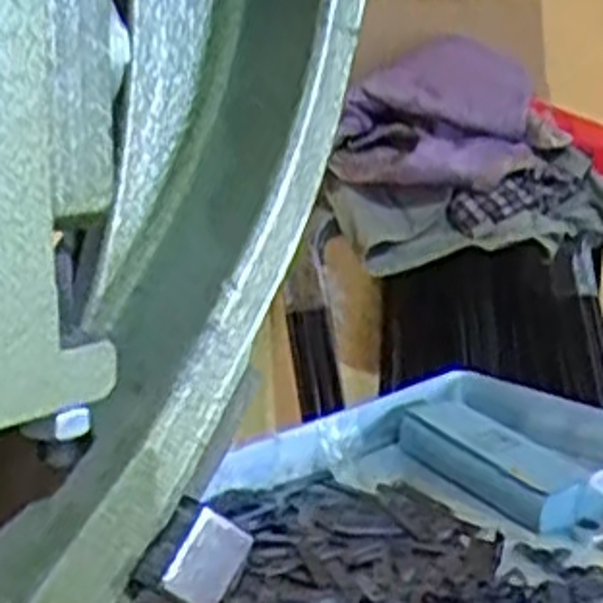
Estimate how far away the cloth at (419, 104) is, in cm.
150.8
